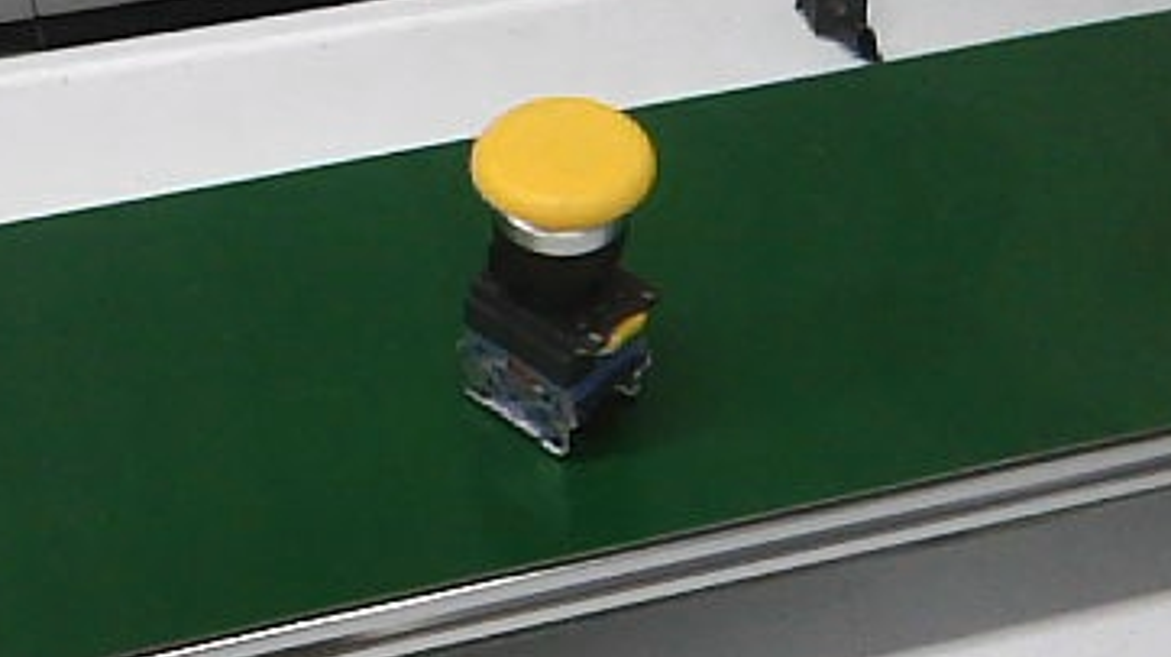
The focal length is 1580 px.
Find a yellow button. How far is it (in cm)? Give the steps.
Position in the image: (564, 163)
Edges: (470, 163), (655, 163)
Size in pixels = 655 - 470 = 185 px
Actual size ≈ 3.7 cm
Depth = focal length * actual size / size in pixels = 1580 * 3.7 / 185 = 31.6 cm
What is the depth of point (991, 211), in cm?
42.0
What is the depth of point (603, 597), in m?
0.366
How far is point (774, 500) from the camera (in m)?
0.362
